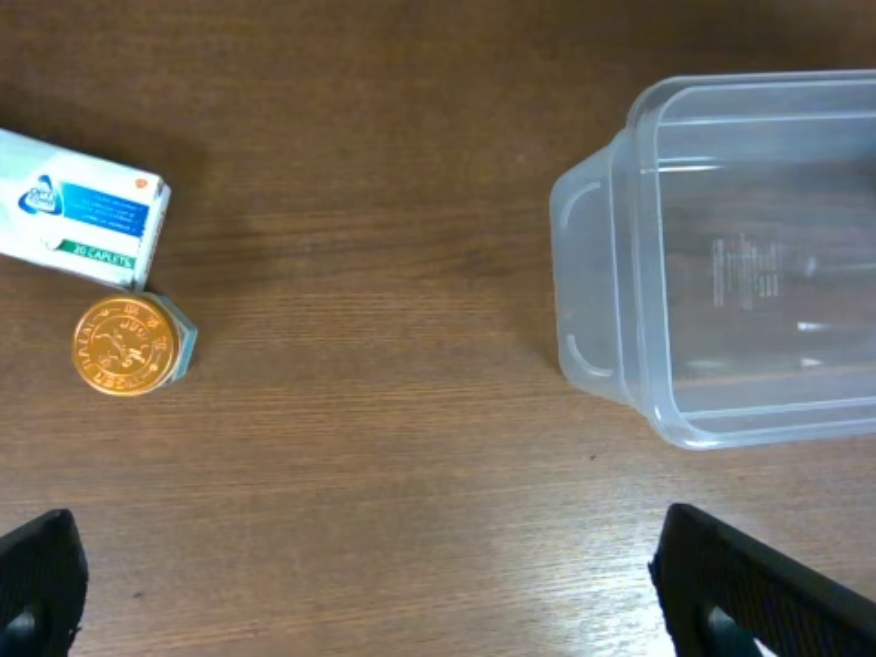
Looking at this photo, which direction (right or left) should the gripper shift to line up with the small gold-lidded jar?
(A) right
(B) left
B
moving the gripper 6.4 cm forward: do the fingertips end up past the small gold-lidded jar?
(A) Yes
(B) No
B
